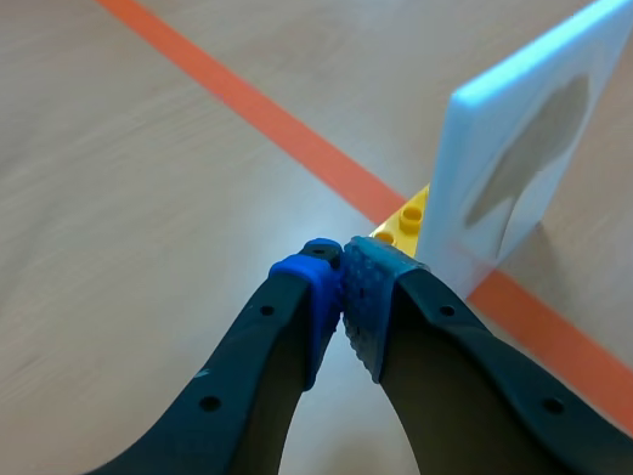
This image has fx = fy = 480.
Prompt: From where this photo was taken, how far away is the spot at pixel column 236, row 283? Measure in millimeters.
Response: Approx. 188mm

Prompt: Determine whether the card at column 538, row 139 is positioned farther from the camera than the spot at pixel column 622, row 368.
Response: No

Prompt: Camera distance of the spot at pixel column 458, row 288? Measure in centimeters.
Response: Approx. 16.3cm

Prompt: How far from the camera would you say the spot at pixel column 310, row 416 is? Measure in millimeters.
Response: Approx. 156mm

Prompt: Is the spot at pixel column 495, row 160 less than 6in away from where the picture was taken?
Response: Yes

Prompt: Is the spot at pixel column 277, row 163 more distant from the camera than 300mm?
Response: No

